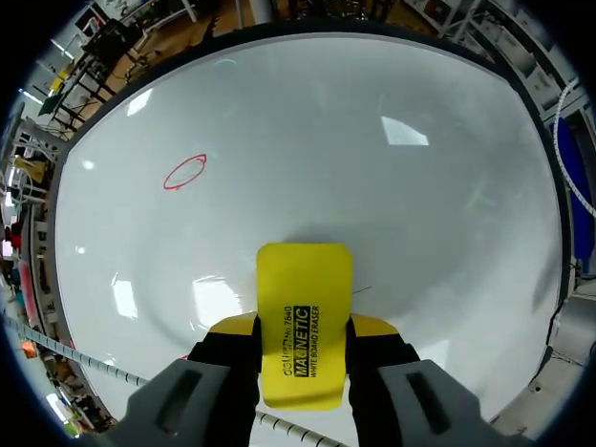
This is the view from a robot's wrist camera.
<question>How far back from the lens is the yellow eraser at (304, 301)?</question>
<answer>8.9cm.</answer>
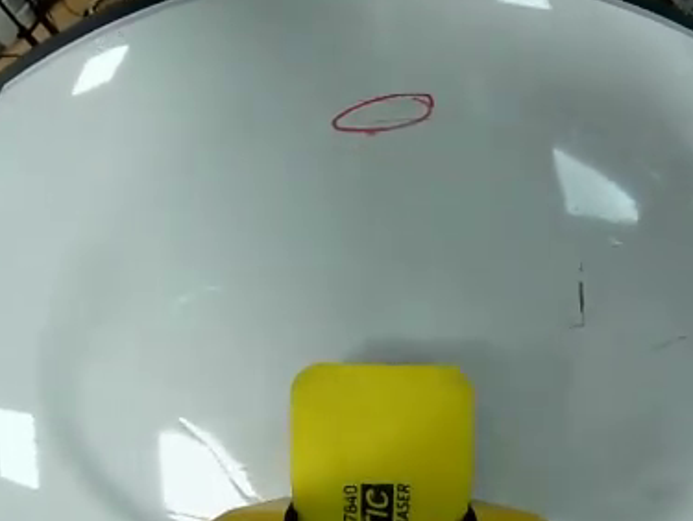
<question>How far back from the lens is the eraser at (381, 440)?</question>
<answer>8.6cm.</answer>
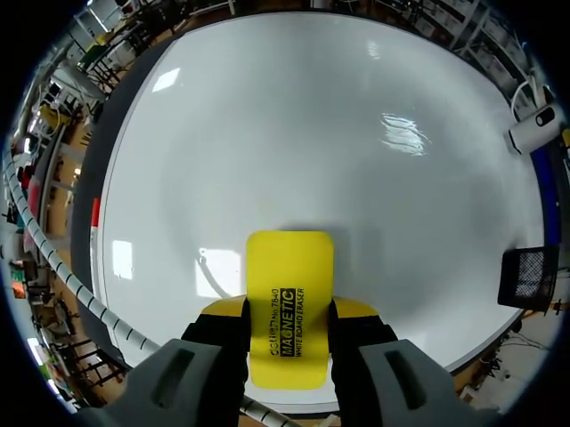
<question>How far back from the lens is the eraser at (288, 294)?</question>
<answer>9.1cm.</answer>
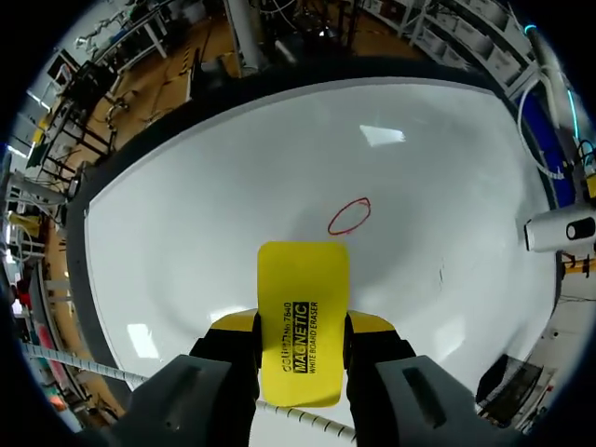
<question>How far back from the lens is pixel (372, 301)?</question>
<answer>15.2cm.</answer>
